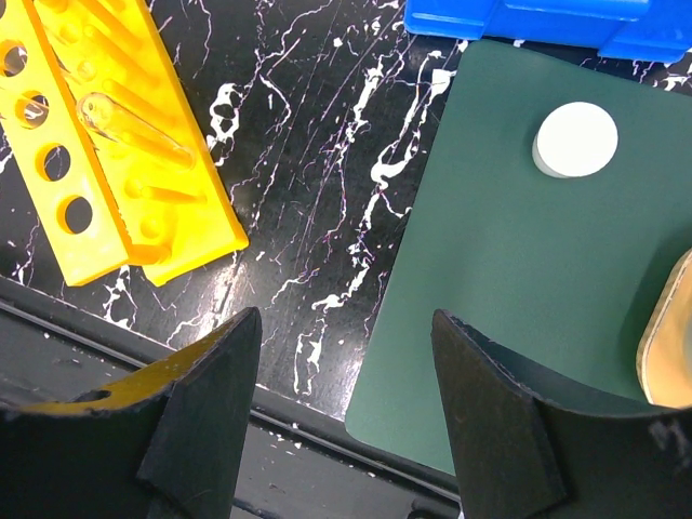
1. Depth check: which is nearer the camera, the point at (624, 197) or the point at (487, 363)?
The point at (487, 363)
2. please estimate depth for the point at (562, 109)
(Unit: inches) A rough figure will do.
10 in
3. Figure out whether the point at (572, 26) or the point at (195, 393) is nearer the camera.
The point at (195, 393)
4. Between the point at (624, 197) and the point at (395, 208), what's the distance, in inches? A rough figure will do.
6 in
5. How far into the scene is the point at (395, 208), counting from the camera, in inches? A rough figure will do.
12 in
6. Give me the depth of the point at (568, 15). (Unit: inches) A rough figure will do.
10 in
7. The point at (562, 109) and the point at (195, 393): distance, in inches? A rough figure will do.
10 in
